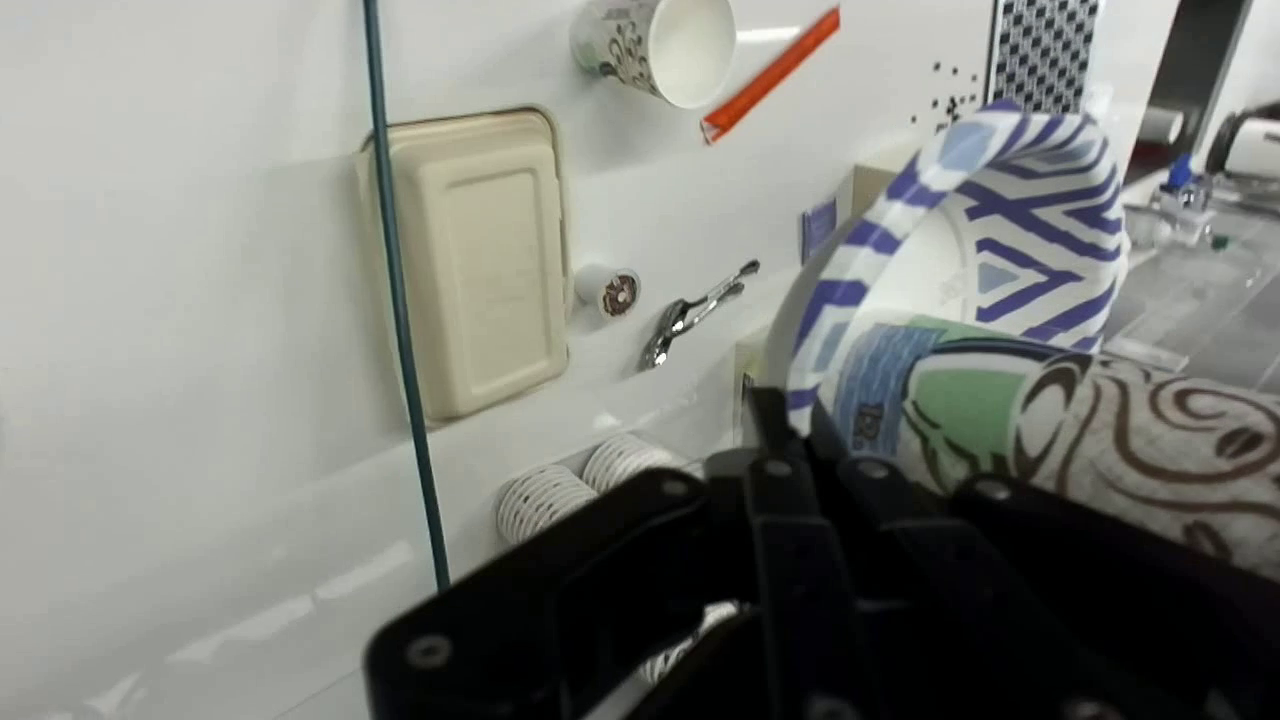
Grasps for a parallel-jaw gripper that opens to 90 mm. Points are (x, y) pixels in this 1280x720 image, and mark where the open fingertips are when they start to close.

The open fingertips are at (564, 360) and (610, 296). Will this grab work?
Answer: No

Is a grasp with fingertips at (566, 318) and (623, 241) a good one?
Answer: Yes

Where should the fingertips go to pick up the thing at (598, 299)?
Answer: [[586, 316], [618, 252]]

